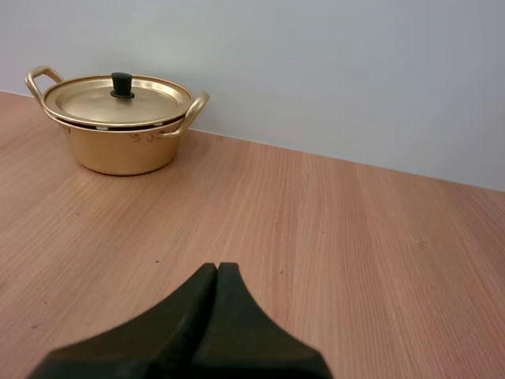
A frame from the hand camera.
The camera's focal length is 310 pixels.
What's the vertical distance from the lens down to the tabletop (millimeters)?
220
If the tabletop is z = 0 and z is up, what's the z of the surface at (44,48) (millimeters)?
82
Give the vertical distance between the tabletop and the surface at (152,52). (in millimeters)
106
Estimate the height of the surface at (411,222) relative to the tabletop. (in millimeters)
0
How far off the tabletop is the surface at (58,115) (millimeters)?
73
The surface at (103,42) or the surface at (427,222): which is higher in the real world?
surface at (103,42)
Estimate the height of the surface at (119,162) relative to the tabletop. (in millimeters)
22
